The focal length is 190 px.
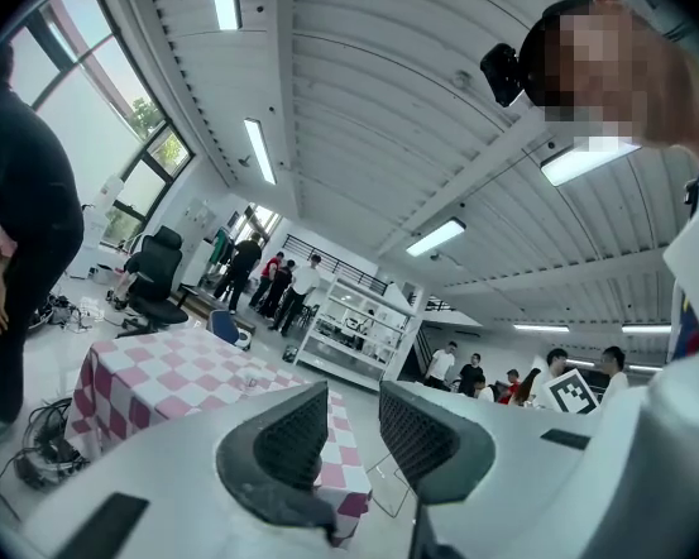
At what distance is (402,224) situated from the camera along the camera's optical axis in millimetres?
3033

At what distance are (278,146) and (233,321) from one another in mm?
2532

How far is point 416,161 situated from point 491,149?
77.7 centimetres

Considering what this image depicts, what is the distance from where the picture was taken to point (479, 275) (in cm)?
326.0

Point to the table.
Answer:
(154,383)

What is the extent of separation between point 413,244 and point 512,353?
5.036m

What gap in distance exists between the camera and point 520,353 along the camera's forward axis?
421.4 centimetres

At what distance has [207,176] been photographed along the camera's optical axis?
319.1 cm

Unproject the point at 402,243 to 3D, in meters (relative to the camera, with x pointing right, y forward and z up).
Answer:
(1.037, 3.646, 0.716)

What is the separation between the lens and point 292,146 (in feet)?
7.375

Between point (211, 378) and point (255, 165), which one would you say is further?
point (255, 165)

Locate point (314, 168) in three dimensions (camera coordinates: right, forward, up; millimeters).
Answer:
(-541, 2698, 1694)

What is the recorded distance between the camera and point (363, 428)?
2.225 meters

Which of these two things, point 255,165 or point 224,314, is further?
point 255,165

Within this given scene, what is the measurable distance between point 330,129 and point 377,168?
0.724 meters

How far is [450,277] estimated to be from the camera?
13.080 ft

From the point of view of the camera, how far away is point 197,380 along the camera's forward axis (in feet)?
1.475

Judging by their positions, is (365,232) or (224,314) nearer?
(224,314)
